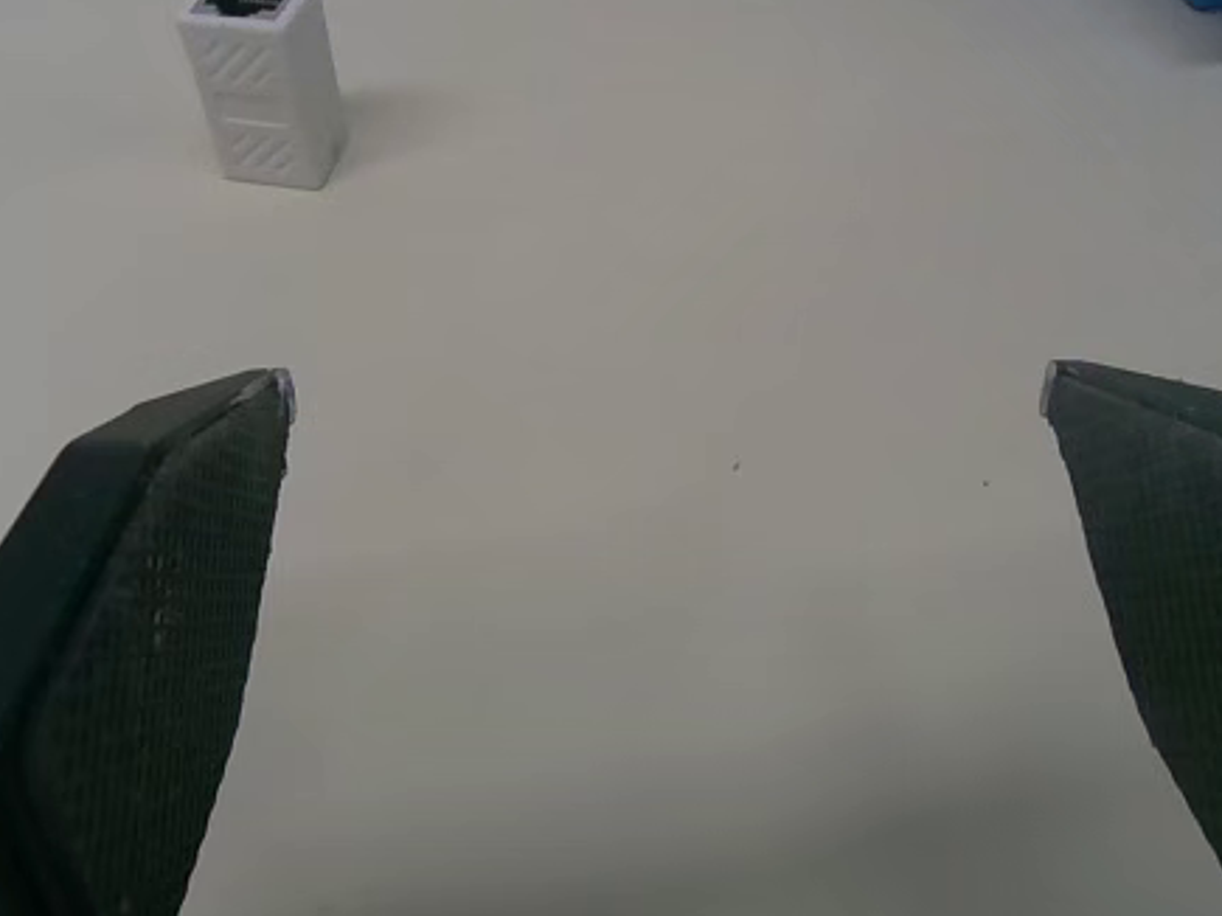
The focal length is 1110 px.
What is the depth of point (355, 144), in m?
0.24
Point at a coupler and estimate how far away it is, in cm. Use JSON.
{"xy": [259, 77], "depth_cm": 21.0}
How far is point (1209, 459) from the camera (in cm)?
7.7
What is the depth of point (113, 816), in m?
0.06
